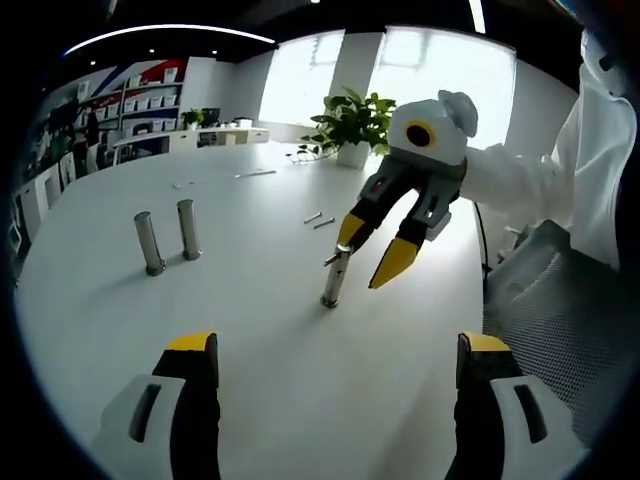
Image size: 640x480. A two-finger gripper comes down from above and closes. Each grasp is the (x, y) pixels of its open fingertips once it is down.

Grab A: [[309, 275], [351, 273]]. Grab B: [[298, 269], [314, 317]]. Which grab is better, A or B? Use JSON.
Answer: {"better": "A", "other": "misses"}

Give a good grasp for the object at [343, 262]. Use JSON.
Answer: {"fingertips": [[312, 258], [355, 300]]}

